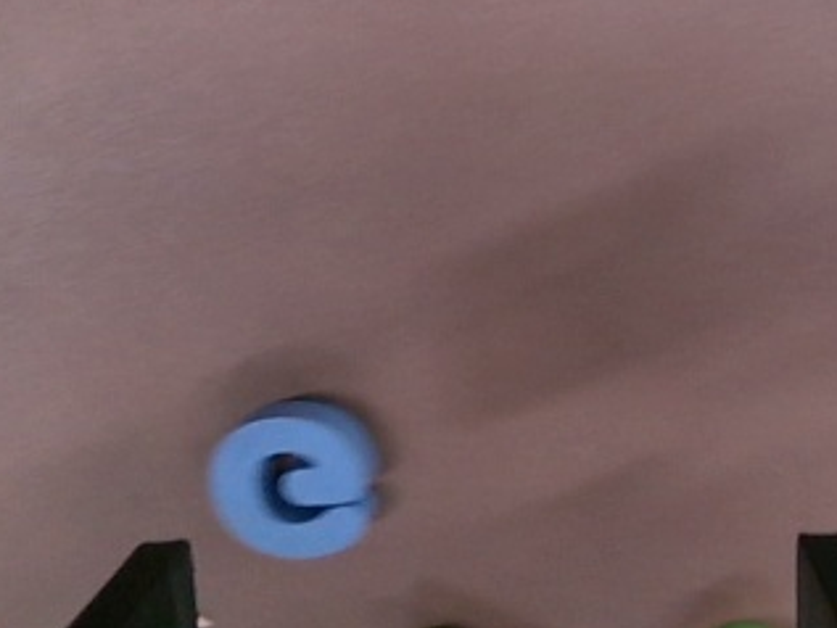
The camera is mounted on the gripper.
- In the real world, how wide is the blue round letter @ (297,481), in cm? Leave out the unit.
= 3.3
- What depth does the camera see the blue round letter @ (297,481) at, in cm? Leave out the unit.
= 20.0
